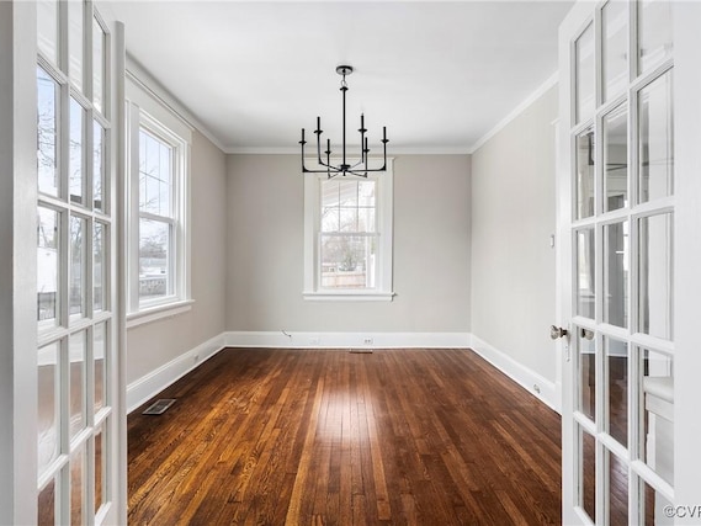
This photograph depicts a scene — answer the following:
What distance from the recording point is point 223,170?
5099 mm

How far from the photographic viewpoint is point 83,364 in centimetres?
119

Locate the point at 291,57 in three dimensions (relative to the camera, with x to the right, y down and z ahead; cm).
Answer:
(-42, -145, 279)

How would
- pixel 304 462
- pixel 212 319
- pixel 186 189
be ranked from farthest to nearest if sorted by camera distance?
pixel 212 319 > pixel 186 189 > pixel 304 462

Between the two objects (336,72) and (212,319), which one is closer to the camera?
(336,72)

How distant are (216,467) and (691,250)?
2.27 m

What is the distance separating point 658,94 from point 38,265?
1612 mm

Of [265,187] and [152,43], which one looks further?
[265,187]

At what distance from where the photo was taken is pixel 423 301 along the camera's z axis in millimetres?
5203

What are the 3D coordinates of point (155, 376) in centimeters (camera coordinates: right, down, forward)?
(-165, 96, 332)

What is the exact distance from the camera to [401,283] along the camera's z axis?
205 inches

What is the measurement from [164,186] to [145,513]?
9.19ft

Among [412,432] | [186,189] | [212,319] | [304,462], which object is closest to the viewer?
[304,462]

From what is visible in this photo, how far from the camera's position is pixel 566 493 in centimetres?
149

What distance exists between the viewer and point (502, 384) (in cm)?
369

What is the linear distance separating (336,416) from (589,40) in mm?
2590

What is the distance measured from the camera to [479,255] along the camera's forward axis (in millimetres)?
4909

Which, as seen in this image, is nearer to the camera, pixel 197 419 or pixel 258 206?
pixel 197 419

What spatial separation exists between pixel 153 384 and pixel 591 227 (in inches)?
131

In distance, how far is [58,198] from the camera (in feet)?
3.39

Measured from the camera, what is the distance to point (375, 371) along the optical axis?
410cm

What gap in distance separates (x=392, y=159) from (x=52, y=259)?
14.9 feet

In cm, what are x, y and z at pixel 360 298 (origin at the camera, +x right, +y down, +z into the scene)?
(13, 47, 518)
